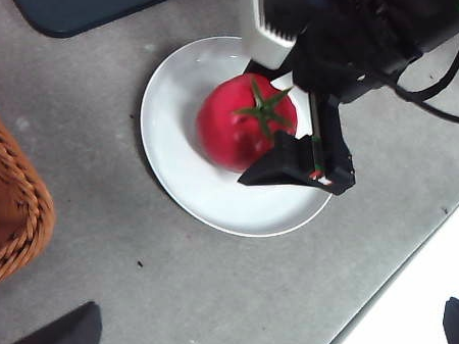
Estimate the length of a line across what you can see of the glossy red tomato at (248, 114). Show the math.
Actual span ≈ 8.1 cm
Edge pixels: (202, 148), (281, 91)
Span in pixels = √((281 − 202)² + (148 − 91)²) = 97 px
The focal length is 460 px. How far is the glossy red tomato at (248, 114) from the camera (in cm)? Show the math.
Distance from the camera = focal length × actual span / span in pixels = 460 × 8.1 / 97 = 38.4 cm
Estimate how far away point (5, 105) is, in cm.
35.1
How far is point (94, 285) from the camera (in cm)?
34.3
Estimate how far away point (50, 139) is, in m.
0.358
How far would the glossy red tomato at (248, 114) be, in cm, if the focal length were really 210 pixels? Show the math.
Distance from the camera = focal length × actual span / span in pixels = 210 × 8.1 / 97 = 17.5 cm
